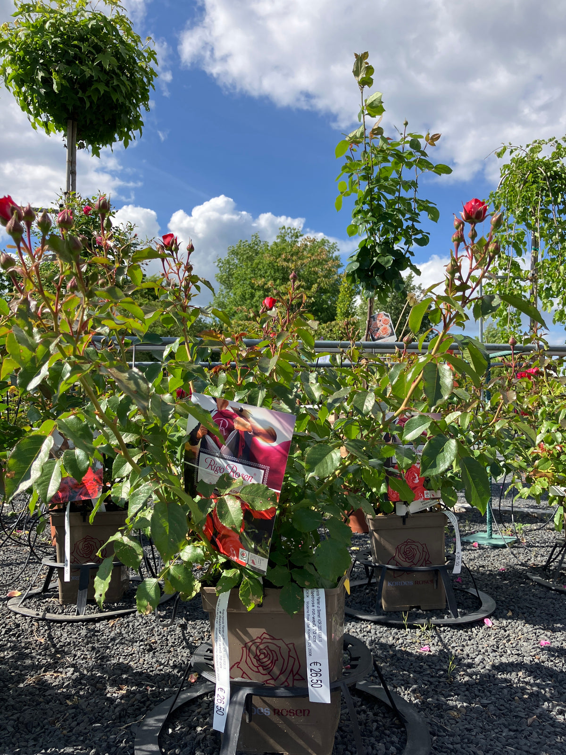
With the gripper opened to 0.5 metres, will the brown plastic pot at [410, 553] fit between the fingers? Yep
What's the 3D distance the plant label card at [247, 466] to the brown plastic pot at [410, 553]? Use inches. About 32.4 inches, straight-line.
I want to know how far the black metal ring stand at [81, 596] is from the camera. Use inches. I'd say 60.0 inches.
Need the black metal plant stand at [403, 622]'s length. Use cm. Around 32.8 centimetres, longest side.
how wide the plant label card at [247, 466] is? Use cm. My estimate is 11.8 centimetres.
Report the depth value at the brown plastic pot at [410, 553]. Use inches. The camera is 61.7 inches from the brown plastic pot at [410, 553].
